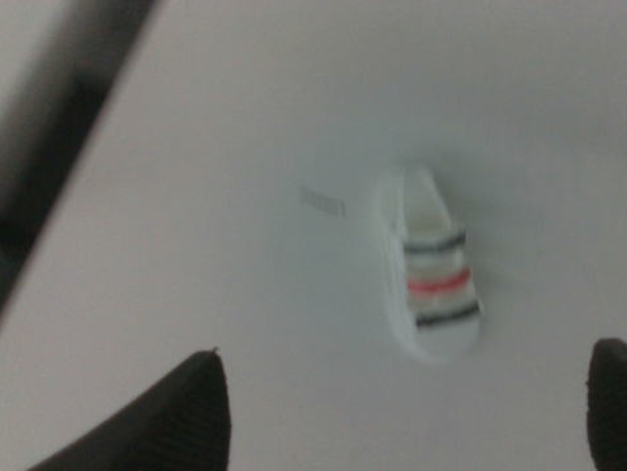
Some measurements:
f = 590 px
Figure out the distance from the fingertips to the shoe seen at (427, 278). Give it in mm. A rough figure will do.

222

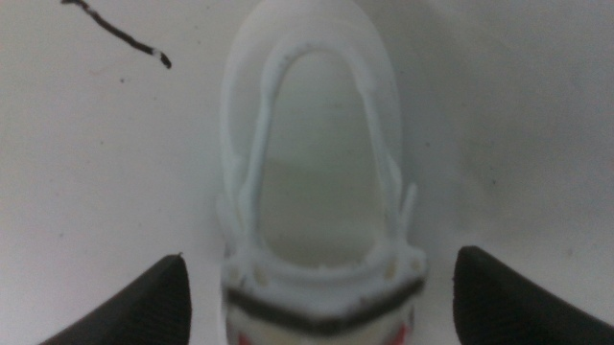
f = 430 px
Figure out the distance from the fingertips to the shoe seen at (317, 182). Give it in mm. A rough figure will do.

29

